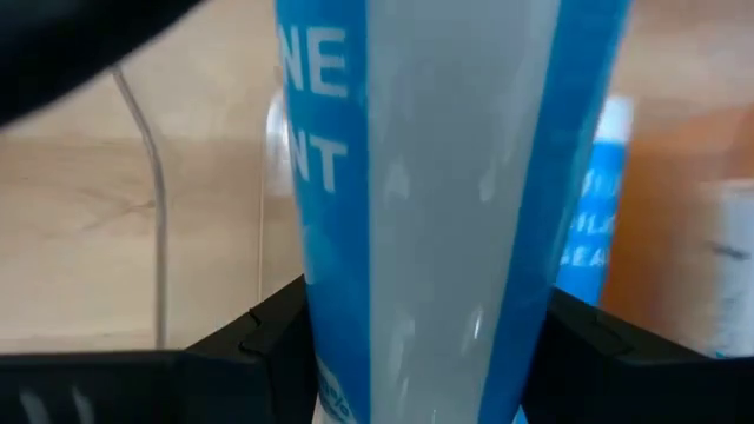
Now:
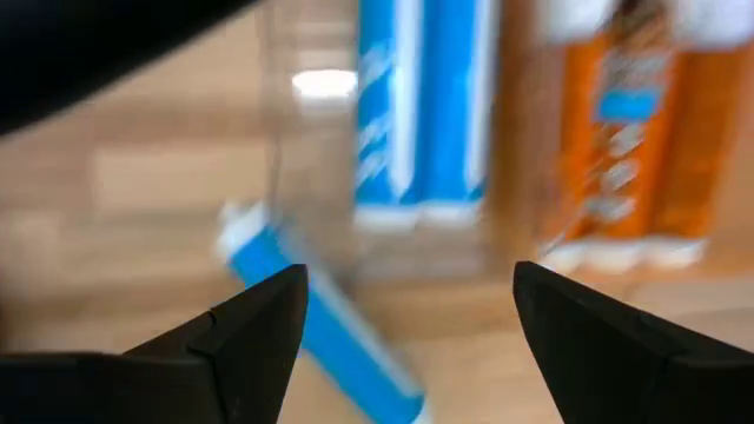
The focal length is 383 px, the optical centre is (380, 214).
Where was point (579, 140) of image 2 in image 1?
out of view
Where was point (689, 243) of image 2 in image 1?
out of view
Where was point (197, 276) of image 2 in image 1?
out of view
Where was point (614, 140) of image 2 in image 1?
out of view
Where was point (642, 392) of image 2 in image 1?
on the gripper
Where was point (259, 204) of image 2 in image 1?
out of view
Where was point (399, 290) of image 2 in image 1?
out of view
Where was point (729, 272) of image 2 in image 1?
out of view
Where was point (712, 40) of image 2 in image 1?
out of view
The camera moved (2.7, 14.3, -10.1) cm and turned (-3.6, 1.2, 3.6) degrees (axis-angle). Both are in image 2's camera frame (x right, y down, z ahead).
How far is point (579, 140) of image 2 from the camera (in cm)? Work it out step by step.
In image 1: out of view, so can't triangulate
Estimated depth ≈ 25.2 cm
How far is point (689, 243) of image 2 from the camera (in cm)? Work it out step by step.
In image 1: out of view, so can't triangulate
Estimated depth ≈ 29.8 cm
